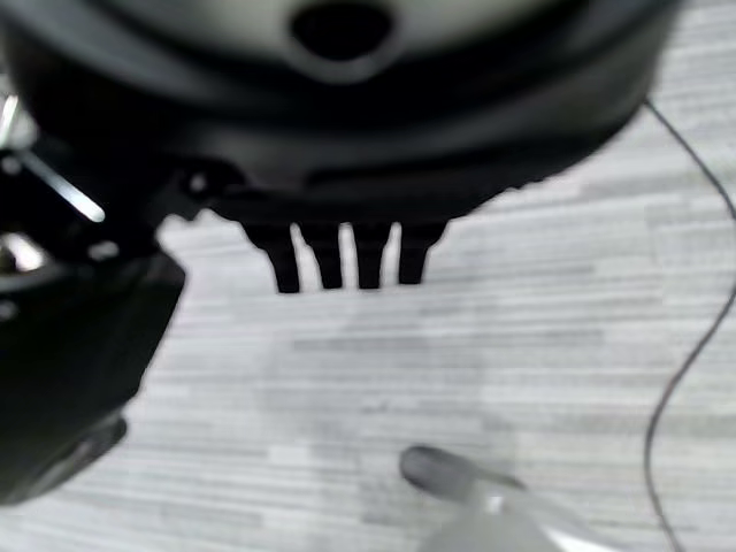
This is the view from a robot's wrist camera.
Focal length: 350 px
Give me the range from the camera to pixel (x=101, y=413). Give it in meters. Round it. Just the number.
0.09
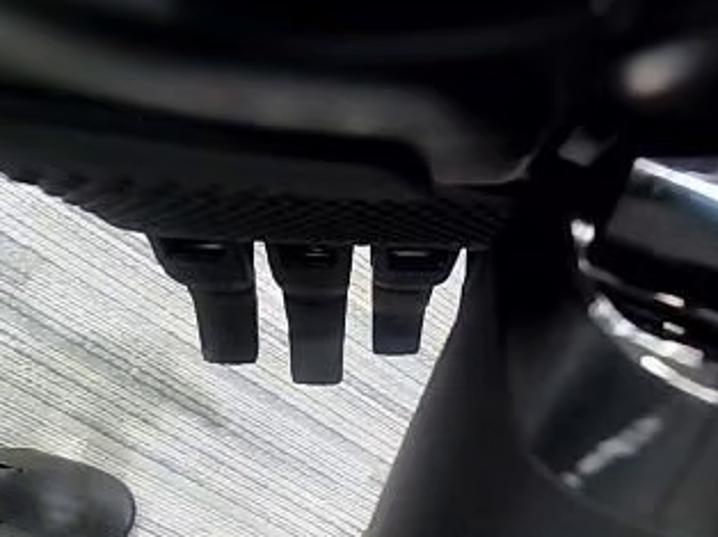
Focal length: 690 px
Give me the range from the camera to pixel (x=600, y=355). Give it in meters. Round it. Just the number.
0.07
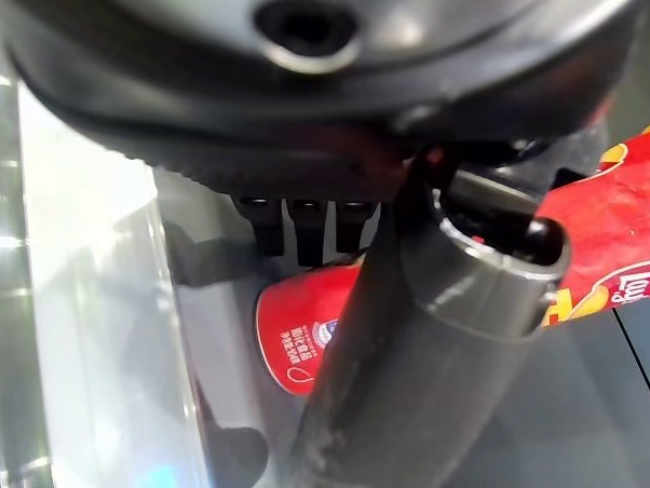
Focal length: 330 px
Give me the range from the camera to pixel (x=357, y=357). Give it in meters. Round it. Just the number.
0.08
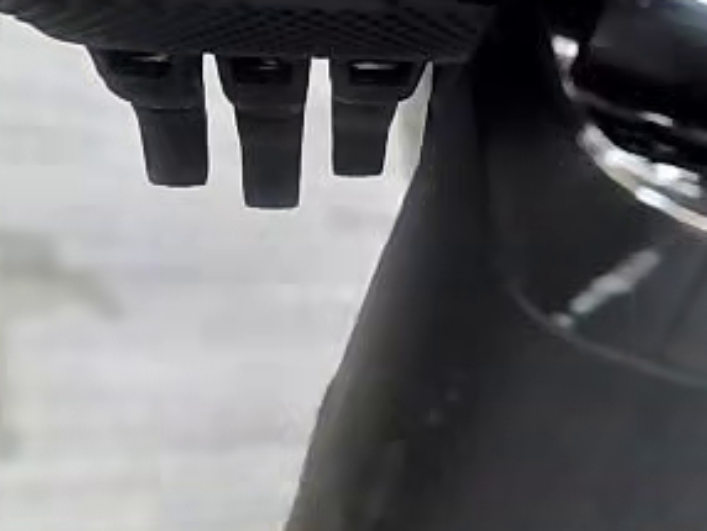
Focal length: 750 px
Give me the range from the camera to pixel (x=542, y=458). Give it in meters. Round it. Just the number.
0.08
